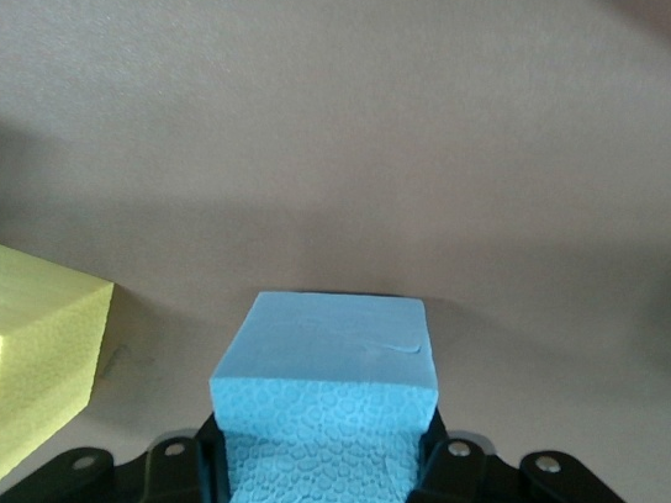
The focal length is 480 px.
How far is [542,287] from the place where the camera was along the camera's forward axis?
0.183m

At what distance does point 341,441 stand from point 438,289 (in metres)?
0.080

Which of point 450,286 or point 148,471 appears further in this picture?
point 450,286

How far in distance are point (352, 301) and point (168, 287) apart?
81mm

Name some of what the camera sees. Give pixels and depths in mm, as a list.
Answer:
- yellow block (16, 360): 155 mm
- light blue block (327, 386): 123 mm

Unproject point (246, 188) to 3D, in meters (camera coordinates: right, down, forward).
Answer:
(-0.035, -0.025, 0.188)

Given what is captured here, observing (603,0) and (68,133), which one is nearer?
(603,0)

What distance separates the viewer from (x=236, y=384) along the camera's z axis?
0.404 feet

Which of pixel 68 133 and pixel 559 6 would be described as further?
pixel 68 133

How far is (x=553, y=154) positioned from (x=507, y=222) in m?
0.030

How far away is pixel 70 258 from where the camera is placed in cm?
20.3

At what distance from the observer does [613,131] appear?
169 millimetres

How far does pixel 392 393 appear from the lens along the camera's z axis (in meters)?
0.123

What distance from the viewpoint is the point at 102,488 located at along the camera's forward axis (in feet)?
0.361

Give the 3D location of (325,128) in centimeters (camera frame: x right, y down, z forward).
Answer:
(-0.4, -4.6, 18.0)

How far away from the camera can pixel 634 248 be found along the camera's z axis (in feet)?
0.579

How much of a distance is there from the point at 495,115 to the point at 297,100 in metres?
0.074

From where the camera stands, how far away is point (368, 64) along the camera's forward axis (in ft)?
0.570
